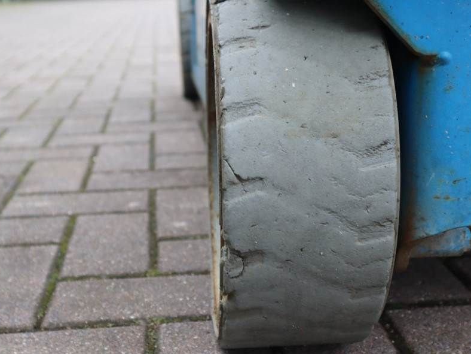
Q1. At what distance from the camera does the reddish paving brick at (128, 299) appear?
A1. 93.0 centimeters

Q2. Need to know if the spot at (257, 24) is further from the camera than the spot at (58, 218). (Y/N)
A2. N

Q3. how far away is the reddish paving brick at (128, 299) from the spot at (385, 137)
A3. 34.3 centimeters

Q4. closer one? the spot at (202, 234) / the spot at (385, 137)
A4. the spot at (385, 137)

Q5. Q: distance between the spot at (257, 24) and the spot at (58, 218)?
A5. 49.0 centimeters

